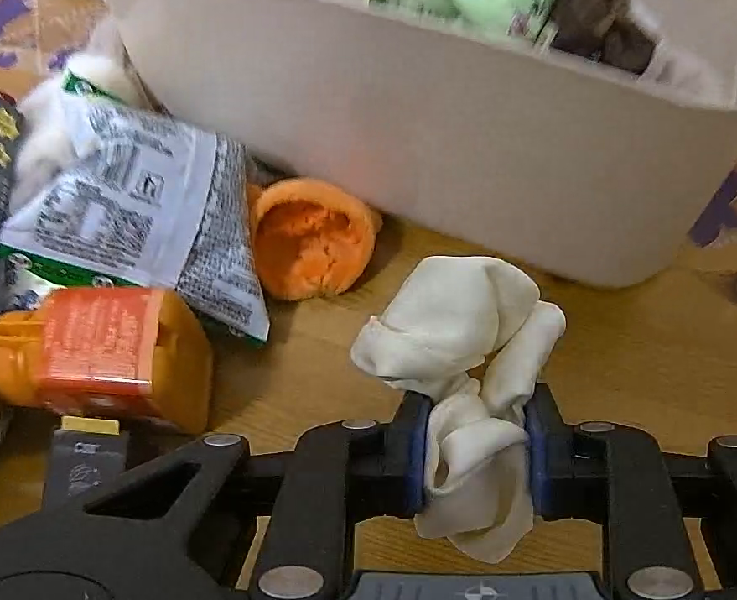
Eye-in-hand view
Depth reading at the beige bin near (451,138)? Answer in inches. Round it. Write numbers in words. eight inches
Tell me if the soft cream cloth near (464,381) is farther away than pixel (144,540). Return a boolean. true
Say the depth of pixel (390,479). Answer in inches. Round it. Write numbers in words. four inches
From the camera, how far is pixel (545,324)? Answer in inches. Round it. Write numbers in words. five inches
Determine whether pixel (371,437) or pixel (464,207) is closer to the camera. pixel (371,437)
From the soft cream cloth near (464,381), how far is the beige bin near (451,138)? Answer in inches. Round it. Write numbers in words. four inches
